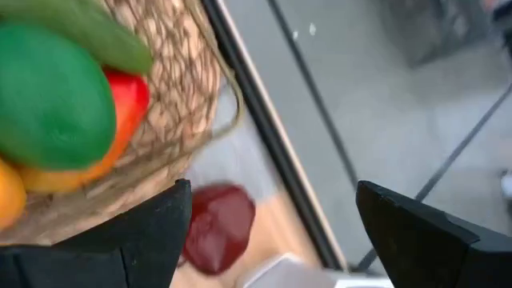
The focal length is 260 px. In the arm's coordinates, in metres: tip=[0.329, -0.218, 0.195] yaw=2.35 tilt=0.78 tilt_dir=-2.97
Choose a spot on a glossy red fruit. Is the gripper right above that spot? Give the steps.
Glossy red fruit: pixel (222, 204)
Spot straight below the gripper: (176, 203)
Offset right in the picture ~ 0.035 m
Offset up in the picture ~ -0.002 m
Picture right, in the arm's axes = (cos(yaw), sin(yaw)) = (cos(2.35), sin(2.35)) = (-0.703, 0.711)
Picture up, in the arm's axes = (-sin(yaw), cos(yaw)) = (-0.711, -0.703)
Move = offset right * picture right + offset up * picture up = 0.035 * (-0.703, 0.711) + (-0.002) * (-0.711, -0.703) = (-0.023, 0.026) m
Target = tip + move = (0.329, -0.218) + (-0.023, 0.026) = (0.306, -0.192) m
Length of the move = sqrt((-0.023)**2 + 0.026**2) = 0.035 m
Lined up (within 0.02 m)? 0.035 >= 0.02, so no
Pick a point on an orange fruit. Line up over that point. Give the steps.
Orange fruit: pixel (13, 194)
Spot straight below the gripper: (176, 203)
Offset right in the picture ~ -0.104 m
Offset up in the picture ~ -0.001 m
Picture right, in the arm's axes = (cos(yaw), sin(yaw)) = (cos(2.35), sin(2.35)) = (-0.703, 0.711)
Picture up, in the arm's axes = (-sin(yaw), cos(yaw)) = (-0.711, -0.703)
Move = offset right * picture right + offset up * picture up = -0.104 * (-0.703, 0.711) + (-0.001) * (-0.711, -0.703) = (0.074, -0.073) m
Target = tip + move = (0.329, -0.218) + (0.074, -0.073) = (0.403, -0.291) m
Length of the move = sqrt(0.074**2 + (-0.073)**2) = 0.104 m
Lined up before moving (within 0.02 m)? 0.104 >= 0.02, so no
